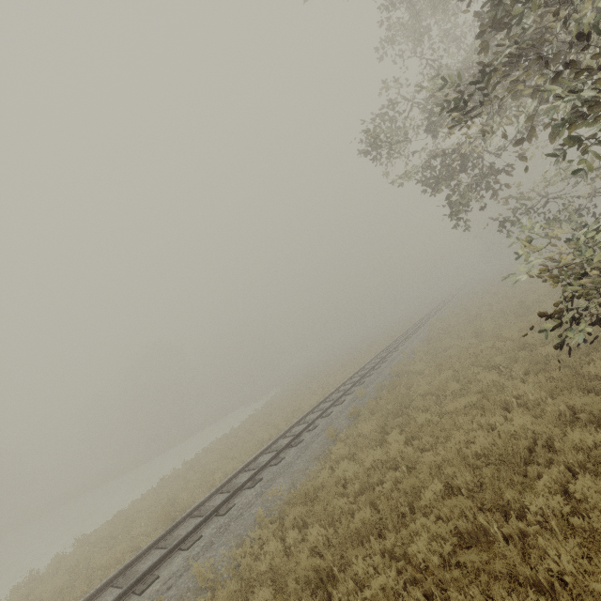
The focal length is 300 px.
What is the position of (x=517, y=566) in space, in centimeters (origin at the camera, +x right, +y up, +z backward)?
(284, -348, -393)

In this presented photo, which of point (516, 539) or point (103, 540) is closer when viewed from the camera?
point (516, 539)

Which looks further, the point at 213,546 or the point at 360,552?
the point at 213,546

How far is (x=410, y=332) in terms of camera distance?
25.8 meters

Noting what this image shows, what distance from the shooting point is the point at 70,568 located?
11695 millimetres

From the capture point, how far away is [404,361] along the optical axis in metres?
17.1

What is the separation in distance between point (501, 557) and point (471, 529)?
940 mm

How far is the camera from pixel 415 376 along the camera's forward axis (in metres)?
14.1

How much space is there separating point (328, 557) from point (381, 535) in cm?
131

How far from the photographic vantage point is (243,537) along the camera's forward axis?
7504 mm

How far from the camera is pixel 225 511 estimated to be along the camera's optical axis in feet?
29.2

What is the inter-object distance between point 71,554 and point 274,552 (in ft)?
43.9

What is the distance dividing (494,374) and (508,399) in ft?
4.70

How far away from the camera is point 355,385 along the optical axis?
55.4 ft

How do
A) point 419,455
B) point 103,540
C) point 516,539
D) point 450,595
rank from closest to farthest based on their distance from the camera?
point 450,595 → point 516,539 → point 419,455 → point 103,540

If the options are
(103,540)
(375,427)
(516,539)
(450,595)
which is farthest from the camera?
(103,540)

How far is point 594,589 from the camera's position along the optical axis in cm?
298

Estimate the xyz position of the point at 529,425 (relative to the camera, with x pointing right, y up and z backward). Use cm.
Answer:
(460, -252, -605)

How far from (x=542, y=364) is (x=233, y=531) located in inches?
377

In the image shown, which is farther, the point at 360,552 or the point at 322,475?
the point at 322,475

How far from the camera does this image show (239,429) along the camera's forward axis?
25.5 metres
